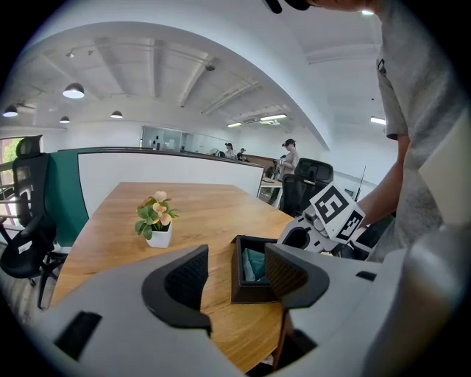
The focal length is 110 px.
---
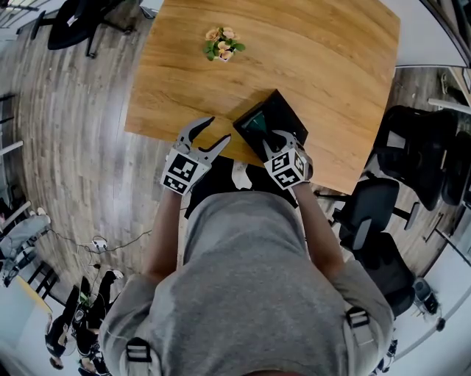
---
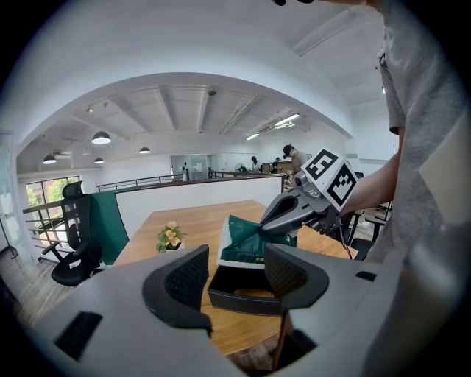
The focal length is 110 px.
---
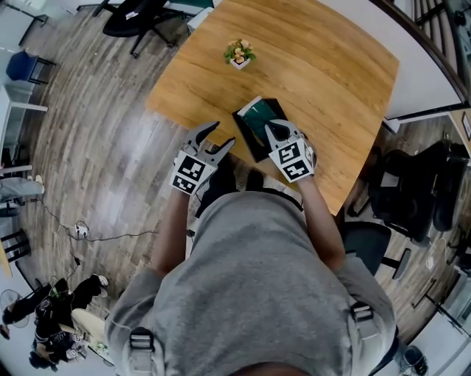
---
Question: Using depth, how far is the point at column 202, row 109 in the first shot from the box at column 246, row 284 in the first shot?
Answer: 6.64 m.

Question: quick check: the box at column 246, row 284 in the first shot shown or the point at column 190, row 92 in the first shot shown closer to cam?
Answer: The box at column 246, row 284 in the first shot shown.

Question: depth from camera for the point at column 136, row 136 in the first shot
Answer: 4.05 m.

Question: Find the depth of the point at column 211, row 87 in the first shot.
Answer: 3.24 m.

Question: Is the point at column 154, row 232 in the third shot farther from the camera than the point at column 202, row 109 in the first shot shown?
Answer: No.

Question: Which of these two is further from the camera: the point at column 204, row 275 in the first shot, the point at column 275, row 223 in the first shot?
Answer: The point at column 275, row 223 in the first shot.

